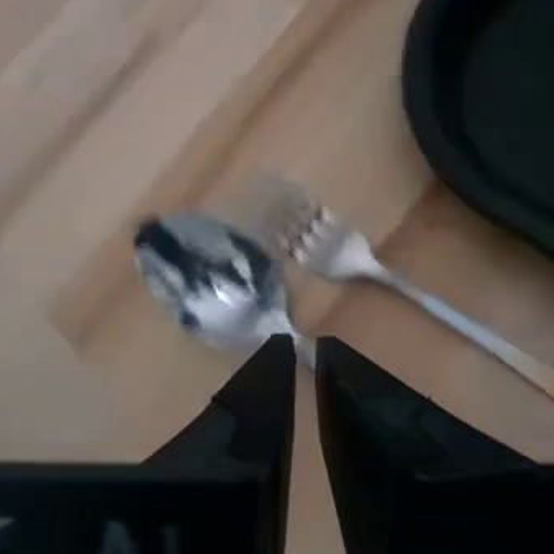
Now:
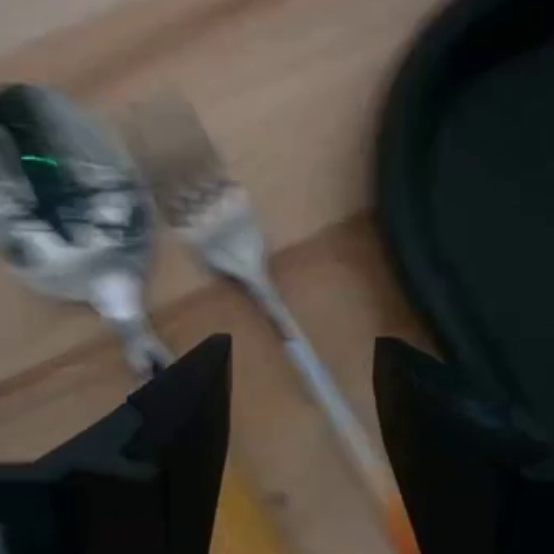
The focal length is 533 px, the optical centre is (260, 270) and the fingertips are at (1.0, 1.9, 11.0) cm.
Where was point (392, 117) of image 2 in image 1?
[413, 103]
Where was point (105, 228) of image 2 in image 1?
[240, 284]
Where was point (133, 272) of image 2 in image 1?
[276, 308]
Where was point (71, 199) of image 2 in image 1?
[207, 274]
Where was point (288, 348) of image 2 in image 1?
[427, 309]
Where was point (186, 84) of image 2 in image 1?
[265, 157]
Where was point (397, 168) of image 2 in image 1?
[438, 133]
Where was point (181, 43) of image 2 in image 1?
[249, 132]
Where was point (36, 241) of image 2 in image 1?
[201, 310]
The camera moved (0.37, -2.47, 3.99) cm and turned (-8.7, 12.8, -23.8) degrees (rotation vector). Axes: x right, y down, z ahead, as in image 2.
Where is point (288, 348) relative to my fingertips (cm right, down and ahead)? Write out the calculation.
Match in image 1: (427, 309)
Lens distortion: small
Without the rotation = (427, 309) rotated by (8.7, -12.8, 23.8) degrees = (293, 267)
Disparity in y = 267 − 348 = -81 px
Pixels from centre = 267 − 270 = -3 px
Depth = (focal length × move down − pixels from centre × move ahead) ÷ disparity = (533 × (-2.47) − (-3) × 3.99) ÷ (-81) = (-1316.51 − (-11.97)) ÷ (-81) = -1304.54 ÷ (-81) = 16.1 cm
Right of the camera = (x − centre x) × depth ÷ focal length = (288 − 260) × 16.1 ÷ 533 = 0.8 cm
Down from the camera = (y − centre y) × depth ÷ focal length = (348 − 270) × 16.1 ÷ 533 = 2.4 cm
From the fingertips = (right, down, depth) − fingertips = (0.8, 2.4, 16.1) − (1.0, 1.9, 11.0) = (-0.2, 0.5, 5.1) cm
If I closed now, would that point be between the fingertips? no
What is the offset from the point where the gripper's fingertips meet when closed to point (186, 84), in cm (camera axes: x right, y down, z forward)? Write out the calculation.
Match in image 1: (265, 157)
Lens distortion: small
Without the rotation = (265, 157) rotated by (8.7, -12.8, 23.8) degrees = (211, 56)
Disparity in y = 56 − 84 = -28 px
Pixels from centre = 56 − 270 = -214 px
Depth = (focal length × move down − pixels from centre × move ahead) ÷ disparity = (533 × (-2.47) − (-214) × 3.99) ÷ (-28) = (-1316.51 − (-853.86)) ÷ (-28) = -462.65 ÷ (-28) = 16.5 cm
Right of the camera = (x − centre x) × depth ÷ focal length = (186 − 260) × 16.5 ÷ 533 = -2.3 cm
Down from the camera = (y − centre y) × depth ÷ focal length = (84 − 270) × 16.5 ÷ 533 = -5.8 cm
From the fingertips = (right, down, depth) − fingertips = (-2.3, -5.8, 16.5) − (1.0, 1.9, 11.0) = (-3.3, -7.7, 5.5) cm
If I closed now, would that point be between the fingertips? no
